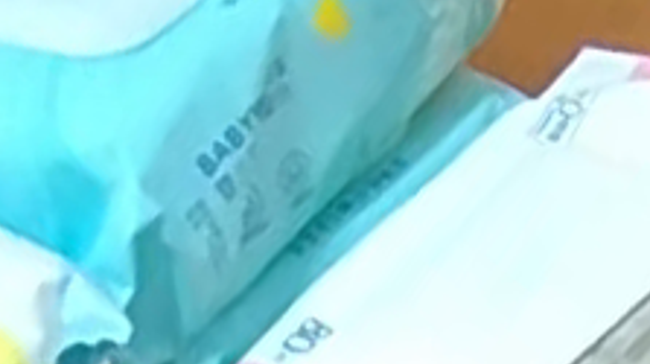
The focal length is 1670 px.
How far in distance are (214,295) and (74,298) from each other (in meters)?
0.07

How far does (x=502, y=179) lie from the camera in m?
0.44

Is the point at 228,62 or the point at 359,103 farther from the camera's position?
the point at 359,103

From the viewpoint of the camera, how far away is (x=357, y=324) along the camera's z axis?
408mm

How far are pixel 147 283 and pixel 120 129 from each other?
36mm

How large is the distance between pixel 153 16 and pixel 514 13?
201 mm

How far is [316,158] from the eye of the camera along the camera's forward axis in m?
0.44

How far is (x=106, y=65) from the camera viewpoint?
0.40 meters

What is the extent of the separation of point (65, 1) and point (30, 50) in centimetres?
2.1

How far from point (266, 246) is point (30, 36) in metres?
0.08

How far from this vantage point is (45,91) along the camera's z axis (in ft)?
1.32

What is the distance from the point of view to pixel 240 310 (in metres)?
0.42

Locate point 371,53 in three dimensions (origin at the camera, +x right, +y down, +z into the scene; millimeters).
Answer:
(12, -34, 443)

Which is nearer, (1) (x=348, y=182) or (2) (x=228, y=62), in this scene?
(2) (x=228, y=62)

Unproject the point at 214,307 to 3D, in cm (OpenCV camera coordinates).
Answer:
(-2.7, 3.0, 40.8)

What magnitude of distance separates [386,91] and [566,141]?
2.02 inches

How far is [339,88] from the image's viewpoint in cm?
43.8

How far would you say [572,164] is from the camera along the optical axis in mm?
447

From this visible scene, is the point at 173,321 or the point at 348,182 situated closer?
the point at 173,321

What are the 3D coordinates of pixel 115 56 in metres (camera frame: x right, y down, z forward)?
(-0.051, -0.030, 0.406)

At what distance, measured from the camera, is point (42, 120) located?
395 mm
